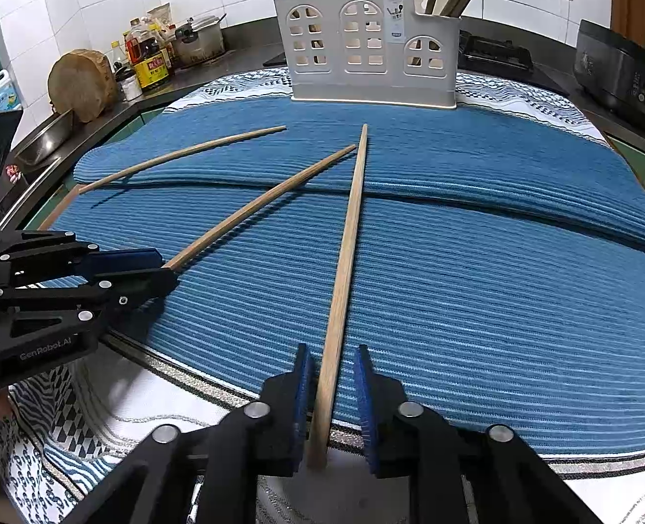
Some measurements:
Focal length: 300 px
Input: Can you tell me whether the spot at column 212, row 438 or the spot at column 467, row 188 is closer to the camera? Reply in plain English.
Output: The spot at column 212, row 438 sits closer.
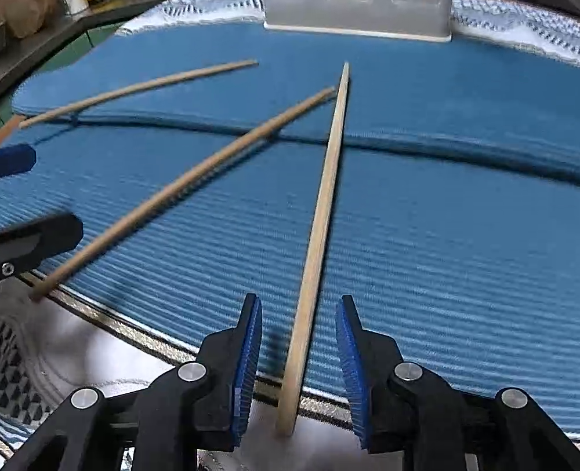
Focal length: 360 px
Input: Can you tell me whether the spot at column 572, row 154 or the spot at column 212, row 95 is closer to the camera? Reply in plain English.
Output: The spot at column 572, row 154 sits closer.
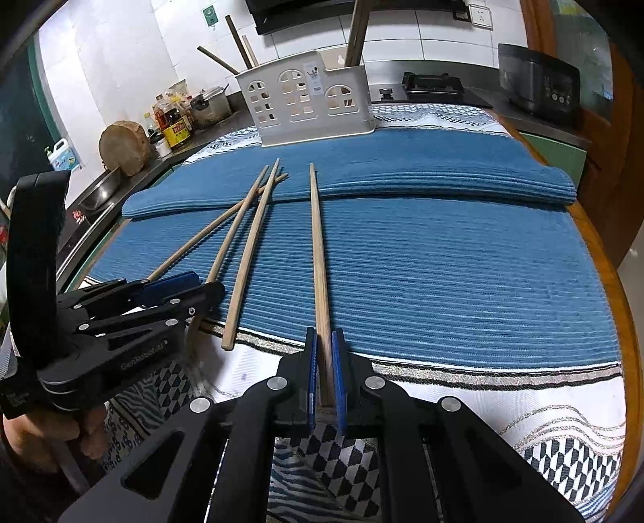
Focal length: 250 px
Input: Can you tell me whether the spot at column 382, row 168 or the spot at column 473, row 297 is closer to the camera? Reply in plain English.
Output: The spot at column 473, row 297 sits closer.
